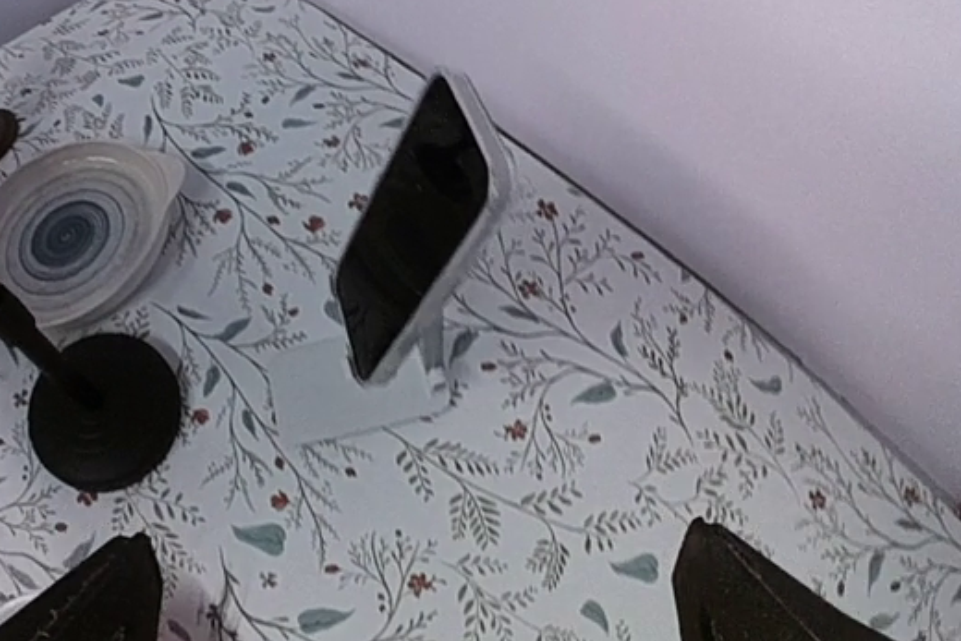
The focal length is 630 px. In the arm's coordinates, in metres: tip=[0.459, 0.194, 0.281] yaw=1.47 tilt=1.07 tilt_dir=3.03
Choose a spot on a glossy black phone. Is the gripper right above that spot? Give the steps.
Glossy black phone: at (414, 229)
Going straight down, the gripper lands at: (404, 631)
Gap right in the image ≈ 0.005 m
Gap up in the image ≈ 0.149 m
Image right, in the arm's axes = (cos(yaw), sin(yaw)) = (cos(1.47), sin(1.47)) = (0.101, 0.995)
Image up, in the arm's axes = (-sin(yaw), cos(yaw)) = (-0.995, 0.101)
Move = gap right × image right + gap up × image up = 0.005 × (0.101, 0.995) + 0.149 × (-0.995, 0.101) = (-0.148, 0.020) m
New position = tip + move = (0.459, 0.194) + (-0.148, 0.020) = (0.311, 0.214) m
Length of the move = √((-0.148)² + 0.020²) = 0.149 m
Lined up (within 0.02 m)? 0.149 ≥ 0.02, so no
